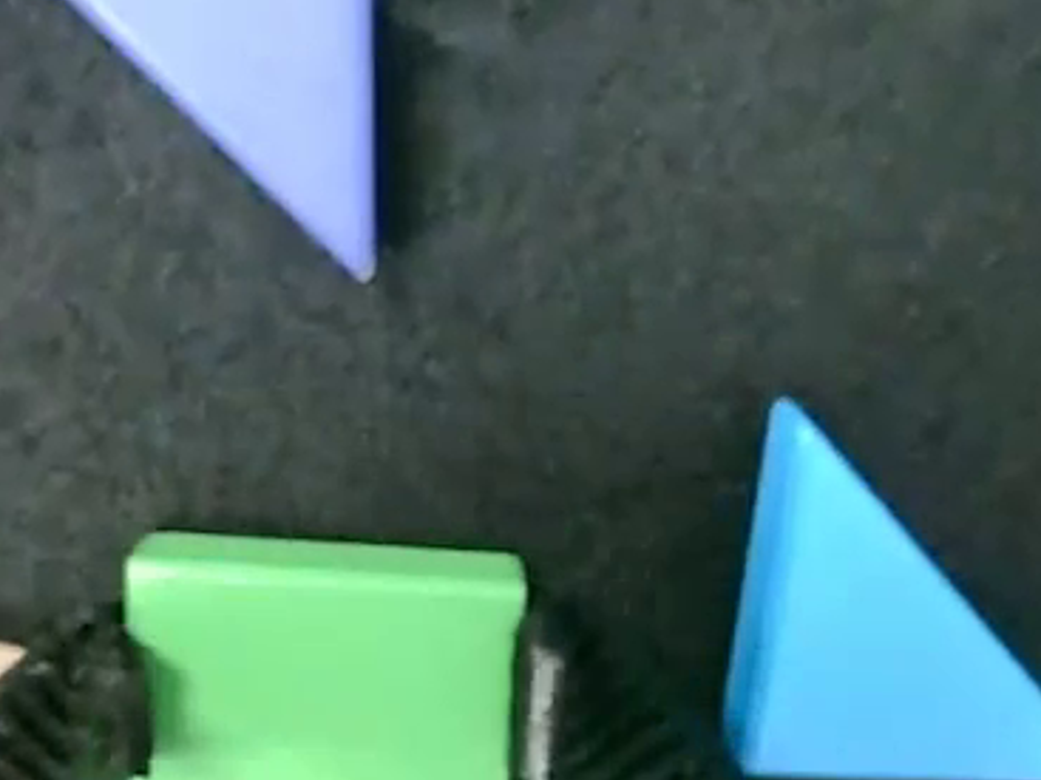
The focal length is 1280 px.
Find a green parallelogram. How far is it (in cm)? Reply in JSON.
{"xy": [330, 679], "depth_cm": 11.5}
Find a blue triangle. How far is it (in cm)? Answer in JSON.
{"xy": [872, 673], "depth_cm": 11.3}
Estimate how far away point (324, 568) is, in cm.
11.3
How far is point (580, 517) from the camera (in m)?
0.121
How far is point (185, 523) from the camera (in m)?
0.121
